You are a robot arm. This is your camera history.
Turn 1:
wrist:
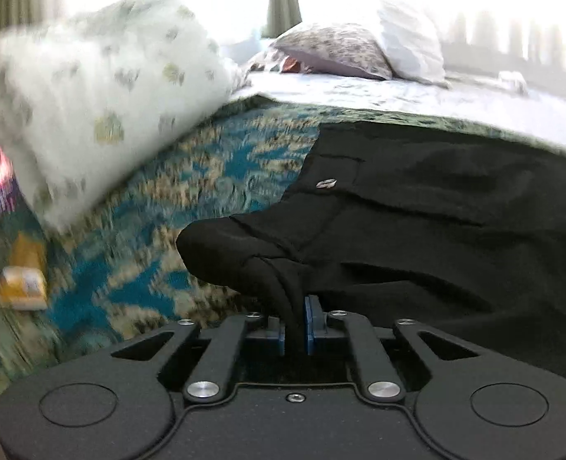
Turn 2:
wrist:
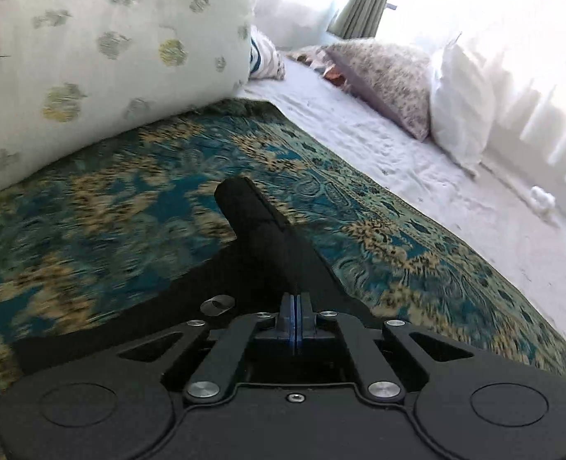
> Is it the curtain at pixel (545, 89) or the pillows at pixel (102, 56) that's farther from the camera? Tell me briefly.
Probably the curtain.
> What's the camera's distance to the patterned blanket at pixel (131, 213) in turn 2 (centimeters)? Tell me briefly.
About 25.7 centimeters.
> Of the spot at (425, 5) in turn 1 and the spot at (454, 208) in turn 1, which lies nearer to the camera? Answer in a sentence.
I'd say the spot at (454, 208) in turn 1.
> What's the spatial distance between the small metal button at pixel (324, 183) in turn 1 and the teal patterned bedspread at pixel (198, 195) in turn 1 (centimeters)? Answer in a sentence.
I get 12.1 centimeters.
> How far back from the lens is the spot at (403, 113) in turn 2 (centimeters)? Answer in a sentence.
That's 77.6 centimeters.
